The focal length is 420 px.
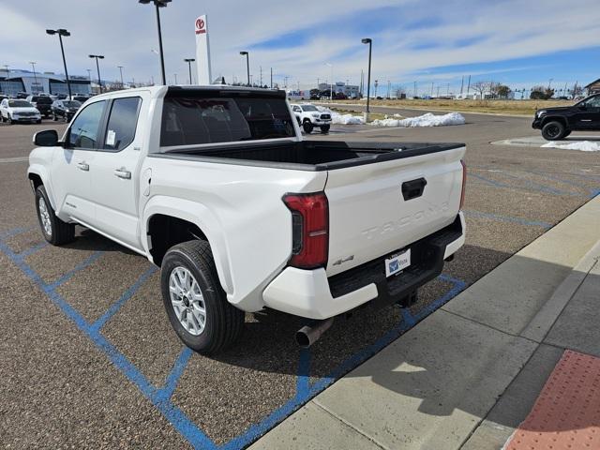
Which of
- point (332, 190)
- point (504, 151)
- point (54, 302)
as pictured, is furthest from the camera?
point (504, 151)

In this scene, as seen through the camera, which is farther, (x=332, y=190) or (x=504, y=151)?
(x=504, y=151)

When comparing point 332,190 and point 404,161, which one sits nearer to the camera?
point 332,190

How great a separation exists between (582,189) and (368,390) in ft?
26.3

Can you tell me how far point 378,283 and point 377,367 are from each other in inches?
29.5

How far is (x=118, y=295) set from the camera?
4.02 m

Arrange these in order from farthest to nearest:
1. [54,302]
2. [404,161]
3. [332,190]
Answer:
[54,302]
[404,161]
[332,190]

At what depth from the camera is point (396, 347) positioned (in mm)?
3141

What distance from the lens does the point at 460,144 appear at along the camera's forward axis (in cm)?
325

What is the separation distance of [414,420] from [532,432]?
2.04 ft

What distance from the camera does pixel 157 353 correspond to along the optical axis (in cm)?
311

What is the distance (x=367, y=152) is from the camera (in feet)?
13.0

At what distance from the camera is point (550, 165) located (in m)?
11.5

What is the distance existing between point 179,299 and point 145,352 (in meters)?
0.47

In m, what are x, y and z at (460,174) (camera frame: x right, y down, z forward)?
(1.25, -0.39, 3.24)

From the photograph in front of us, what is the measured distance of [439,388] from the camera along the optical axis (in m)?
2.70

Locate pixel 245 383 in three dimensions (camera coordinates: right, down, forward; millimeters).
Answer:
(-363, 1053, 2770)

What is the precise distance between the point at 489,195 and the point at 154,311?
22.2 feet

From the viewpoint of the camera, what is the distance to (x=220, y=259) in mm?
2562

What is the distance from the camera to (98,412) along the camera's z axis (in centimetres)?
251

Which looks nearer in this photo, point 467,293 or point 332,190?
point 332,190

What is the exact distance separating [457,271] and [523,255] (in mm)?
1044

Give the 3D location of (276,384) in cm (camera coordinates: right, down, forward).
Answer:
(-16, 106, 276)
